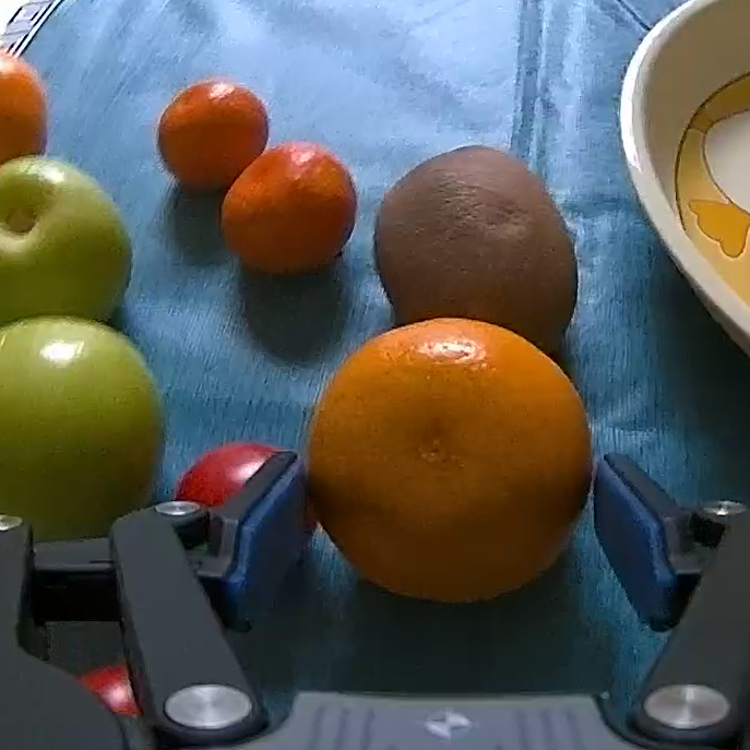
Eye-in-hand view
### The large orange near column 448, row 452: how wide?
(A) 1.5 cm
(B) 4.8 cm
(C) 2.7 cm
B

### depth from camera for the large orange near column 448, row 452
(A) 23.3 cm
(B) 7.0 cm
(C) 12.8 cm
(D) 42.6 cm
C

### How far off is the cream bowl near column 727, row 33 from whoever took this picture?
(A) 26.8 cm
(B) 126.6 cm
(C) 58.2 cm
A

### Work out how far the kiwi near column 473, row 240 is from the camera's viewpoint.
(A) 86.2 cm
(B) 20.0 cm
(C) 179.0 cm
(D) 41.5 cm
B

